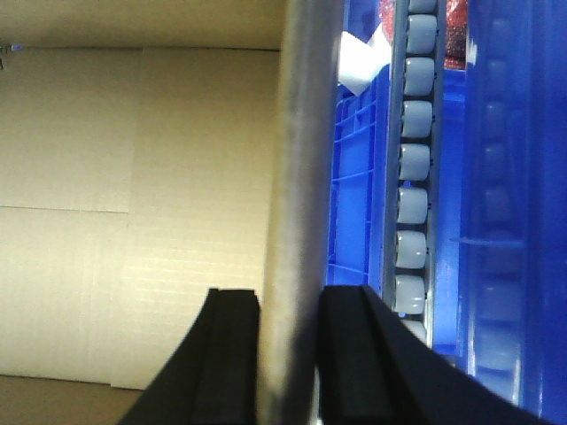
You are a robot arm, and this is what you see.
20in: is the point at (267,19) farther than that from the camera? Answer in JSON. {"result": false}
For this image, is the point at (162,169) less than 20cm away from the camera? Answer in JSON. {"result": false}
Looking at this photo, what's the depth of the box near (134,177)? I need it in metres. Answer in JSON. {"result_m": 0.336}
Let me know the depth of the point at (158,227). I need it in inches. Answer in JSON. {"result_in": 13.0}
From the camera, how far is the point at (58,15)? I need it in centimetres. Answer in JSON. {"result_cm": 29.3}
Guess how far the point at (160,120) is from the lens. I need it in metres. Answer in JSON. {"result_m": 0.336}
